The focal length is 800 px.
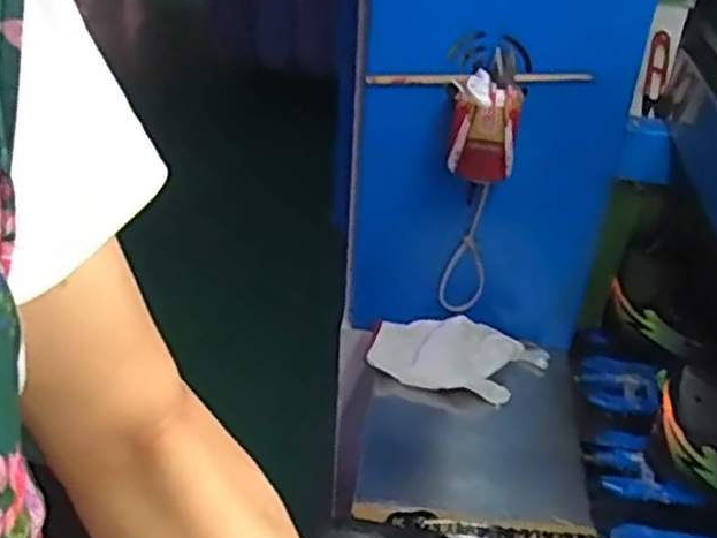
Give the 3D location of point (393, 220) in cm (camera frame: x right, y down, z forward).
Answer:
(4.2, -5.7, 95.5)

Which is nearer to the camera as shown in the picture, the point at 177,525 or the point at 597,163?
the point at 177,525

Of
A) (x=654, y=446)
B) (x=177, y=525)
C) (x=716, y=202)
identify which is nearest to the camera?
(x=177, y=525)

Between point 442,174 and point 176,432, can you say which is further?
point 442,174

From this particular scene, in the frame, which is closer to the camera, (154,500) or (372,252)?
(154,500)

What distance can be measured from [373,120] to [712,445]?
1.648ft

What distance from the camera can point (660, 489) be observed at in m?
0.85

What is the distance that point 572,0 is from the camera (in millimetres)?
1012

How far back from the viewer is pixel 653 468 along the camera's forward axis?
0.87 m

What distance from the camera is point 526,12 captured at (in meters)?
1.10

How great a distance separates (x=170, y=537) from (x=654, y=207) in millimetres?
757

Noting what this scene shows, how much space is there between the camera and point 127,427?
0.37 metres

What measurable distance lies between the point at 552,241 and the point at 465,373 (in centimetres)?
29.4

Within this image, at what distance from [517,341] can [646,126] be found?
0.944ft

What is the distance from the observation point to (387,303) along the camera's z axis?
0.98m

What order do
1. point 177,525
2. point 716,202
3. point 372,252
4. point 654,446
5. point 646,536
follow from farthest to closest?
1. point 372,252
2. point 654,446
3. point 646,536
4. point 716,202
5. point 177,525

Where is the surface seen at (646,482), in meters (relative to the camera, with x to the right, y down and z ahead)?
(0.319, 0.236, 0.856)

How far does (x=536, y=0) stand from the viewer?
107.2 cm

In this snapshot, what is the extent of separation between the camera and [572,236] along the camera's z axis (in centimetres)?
107.5

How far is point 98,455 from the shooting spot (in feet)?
1.23

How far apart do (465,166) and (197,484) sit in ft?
1.73

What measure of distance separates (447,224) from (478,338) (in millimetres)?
139

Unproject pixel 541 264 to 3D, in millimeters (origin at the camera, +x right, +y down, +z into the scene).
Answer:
(260, -7, 1123)
